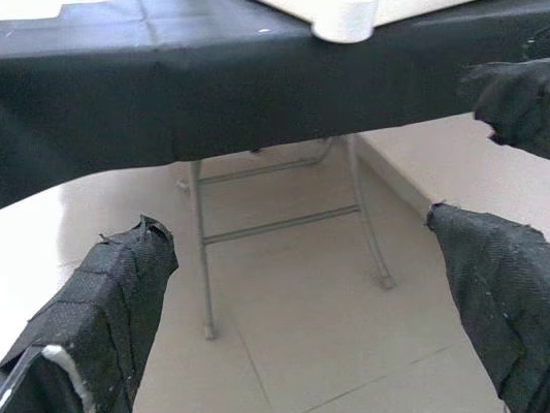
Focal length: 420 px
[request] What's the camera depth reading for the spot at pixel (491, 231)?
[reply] ~8.4cm
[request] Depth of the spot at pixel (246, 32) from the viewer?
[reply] ~40.0cm
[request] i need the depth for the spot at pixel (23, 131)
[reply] ~36.5cm
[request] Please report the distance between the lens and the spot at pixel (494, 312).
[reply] ~7.9cm
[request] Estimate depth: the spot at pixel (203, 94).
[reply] ~39.0cm
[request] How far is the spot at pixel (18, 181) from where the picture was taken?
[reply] ~38.3cm
